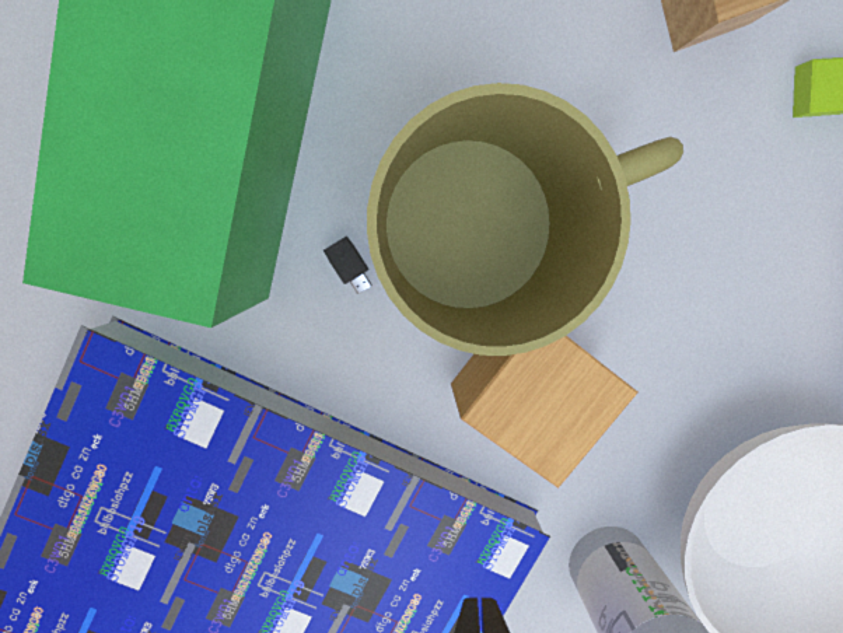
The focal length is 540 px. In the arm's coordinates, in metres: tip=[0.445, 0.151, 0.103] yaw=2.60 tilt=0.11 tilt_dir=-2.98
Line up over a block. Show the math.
Block: at (171, 151)
Where the gripper would land: (446, 438)
Gap right in the picture: about -0.094 m
Gap up in the picture: about 0.127 m
Picture right, in the arm's axes = (cos(yaw), sin(yaw)) = (cos(2.60), sin(2.60)) = (-0.857, 0.516)
Picture up, in the arm's axes = (-sin(yaw), cos(yaw)) = (-0.516, -0.857)
Move = gap right * picture right + gap up * picture up = -0.094 * (-0.857, 0.516) + 0.127 * (-0.516, -0.857) = (0.015, -0.157) m
New position = tip + move = (0.445, 0.151) + (0.015, -0.157) = (0.460, -0.006) m
Length of the move = sqrt(0.015^2 + (-0.157)^2) = 0.158 m
Lined up before moving (within 0.02 m)? 0.158 >= 0.02, so no
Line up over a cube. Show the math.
Cube: at (542, 404)
Where the gripper would land: (446, 438)
Gap right in the picture: about 0.034 m
Gap up in the picture: about 0.036 m
Picture right, in the arm's axes = (cos(yaw), sin(yaw)) = (cos(2.60), sin(2.60)) = (-0.857, 0.516)
Picture up, in the arm's axes = (-sin(yaw), cos(yaw)) = (-0.516, -0.857)
Move = gap right * picture right + gap up * picture up = 0.034 * (-0.857, 0.516) + 0.036 * (-0.516, -0.857) = (-0.048, -0.013) m
New position = tip + move = (0.445, 0.151) + (-0.048, -0.013) = (0.397, 0.138) m
Length of the move = sqrt((-0.048)^2 + (-0.013)^2) = 0.050 m
Lined up before moving (within 0.02 m)? 0.050 >= 0.02, so no
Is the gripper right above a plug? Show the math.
Plug: at (349, 263)
Where the gripper would land: (446, 438)
Gap right in the picture: about -0.047 m
Gap up in the picture: about 0.088 m
Picture right, in the arm's axes = (cos(yaw), sin(yaw)) = (cos(2.60), sin(2.60)) = (-0.857, 0.516)
Picture up, in the arm's axes = (-sin(yaw), cos(yaw)) = (-0.516, -0.857)
Move = gap right * picture right + gap up * picture up = -0.047 * (-0.857, 0.516) + 0.088 * (-0.516, -0.857) = (-0.005, -0.100) m
New position = tip + move = (0.445, 0.151) + (-0.005, -0.100) = (0.440, 0.051) m
Length of the move = sqrt((-0.005)^2 + (-0.100)^2) = 0.100 m
Lined up (within 0.02 m)? 0.100 >= 0.02, so no
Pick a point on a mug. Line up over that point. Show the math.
Mug: at (503, 217)
Where the gripper would land: (446, 438)
Gap right in the picture: about 0.025 m
Gap up in the picture: about 0.110 m
Picture right, in the arm's axes = (cos(yaw), sin(yaw)) = (cos(2.60), sin(2.60)) = (-0.857, 0.516)
Picture up, in the arm's axes = (-sin(yaw), cos(yaw)) = (-0.516, -0.857)
Move = gap right * picture right + gap up * picture up = 0.025 * (-0.857, 0.516) + 0.110 * (-0.516, -0.857) = (-0.078, -0.081) m
New position = tip + move = (0.445, 0.151) + (-0.078, -0.081) = (0.367, 0.070) m
Length of the move = sqrt((-0.078)^2 + (-0.081)^2) = 0.112 m
Lined up before moving (within 0.02 m)? 0.112 >= 0.02, so no
